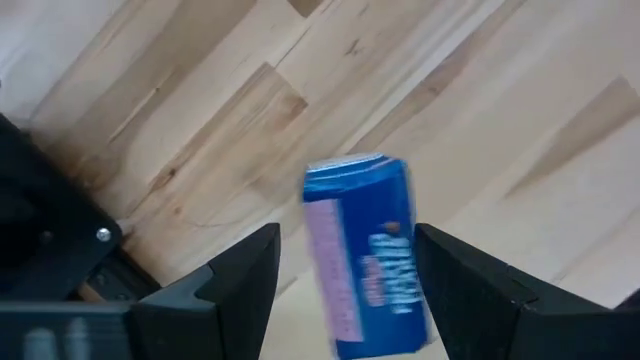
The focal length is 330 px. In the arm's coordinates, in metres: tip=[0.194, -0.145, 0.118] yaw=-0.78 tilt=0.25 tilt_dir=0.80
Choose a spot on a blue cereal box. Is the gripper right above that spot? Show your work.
Blue cereal box: pixel (369, 254)
Going straight down, the gripper lands at: (350, 234)
Error right in the picture ≈ 0.007 m
Error up in the picture ≈ -0.007 m
Picture right, in the arm's axes = (cos(yaw), sin(yaw)) = (cos(-0.78), sin(-0.78)) = (0.711, -0.703)
Picture up, in the arm's axes = (-sin(yaw), cos(yaw)) = (0.703, 0.711)
Move = error right × picture right + error up × picture up = 0.007 × (0.711, -0.703) + (-0.007) × (0.703, 0.711) = (0.000, -0.010) m
Goal = tip + move = (0.194, -0.145) + (0.000, -0.010) = (0.194, -0.155) m
Length of the move = √(0.000² + (-0.010)²) = 0.010 m
Lined up (within 0.02 m)? 0.010 < 0.02, so yes
